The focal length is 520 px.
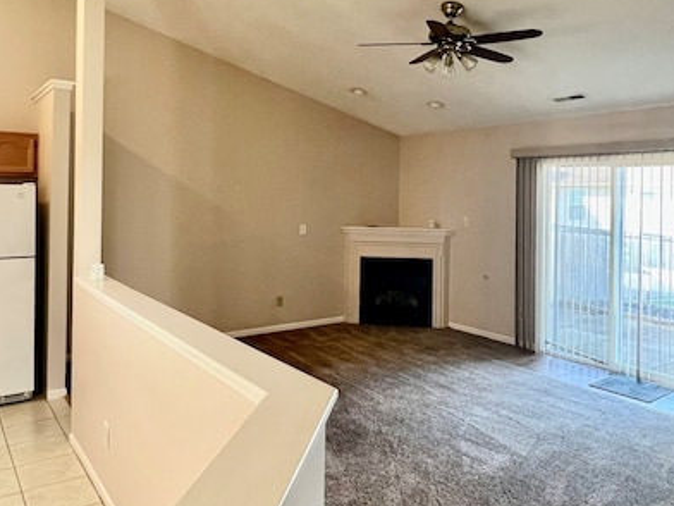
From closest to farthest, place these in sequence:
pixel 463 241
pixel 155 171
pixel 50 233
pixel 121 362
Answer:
1. pixel 121 362
2. pixel 50 233
3. pixel 155 171
4. pixel 463 241

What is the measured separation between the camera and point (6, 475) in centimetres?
306

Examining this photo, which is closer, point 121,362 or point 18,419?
point 121,362

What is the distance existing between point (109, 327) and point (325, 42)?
9.85 ft

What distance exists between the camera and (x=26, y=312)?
157 inches

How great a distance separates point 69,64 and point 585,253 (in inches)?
204

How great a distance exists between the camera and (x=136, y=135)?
5.01 metres

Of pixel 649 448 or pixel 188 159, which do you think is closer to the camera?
pixel 649 448

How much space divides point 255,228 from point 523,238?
290cm

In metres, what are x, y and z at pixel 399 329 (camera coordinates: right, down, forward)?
(0.74, 0.87, 6.33)

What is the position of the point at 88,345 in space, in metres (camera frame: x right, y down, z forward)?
(-1.41, 0.51, 3.01)

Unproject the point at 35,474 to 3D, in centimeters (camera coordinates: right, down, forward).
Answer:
(-172, 124, 309)

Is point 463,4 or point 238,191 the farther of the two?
point 238,191

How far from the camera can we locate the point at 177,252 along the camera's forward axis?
17.7 feet

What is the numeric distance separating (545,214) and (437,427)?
269 cm

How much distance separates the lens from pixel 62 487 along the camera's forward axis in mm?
2957

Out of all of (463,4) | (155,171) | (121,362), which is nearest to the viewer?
(121,362)

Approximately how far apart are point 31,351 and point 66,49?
267 centimetres

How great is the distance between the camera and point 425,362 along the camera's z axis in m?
5.11

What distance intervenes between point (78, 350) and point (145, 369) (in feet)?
4.04

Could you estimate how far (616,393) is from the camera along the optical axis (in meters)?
4.43

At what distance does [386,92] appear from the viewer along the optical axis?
17.5 ft

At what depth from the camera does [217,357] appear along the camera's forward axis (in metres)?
1.79
